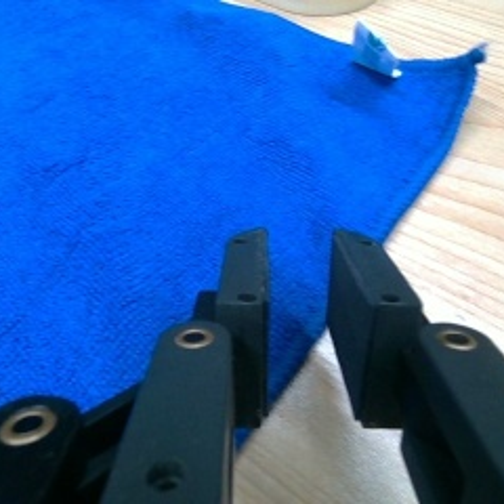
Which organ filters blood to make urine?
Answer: The kidney.
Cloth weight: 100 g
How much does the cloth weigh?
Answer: The cloth weighs 100 g.
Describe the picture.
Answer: A black two-fingered gripper is held over a blue cloth with a small tag, lying on a pale wood-grain surface.
Please report the distance between the lens and the small white tag at 372,51. Give it in inches. A rough figure will do.
Answer: 7 inches
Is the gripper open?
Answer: Yes, it's open.
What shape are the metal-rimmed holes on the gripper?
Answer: The metal-rimmed holes are round.
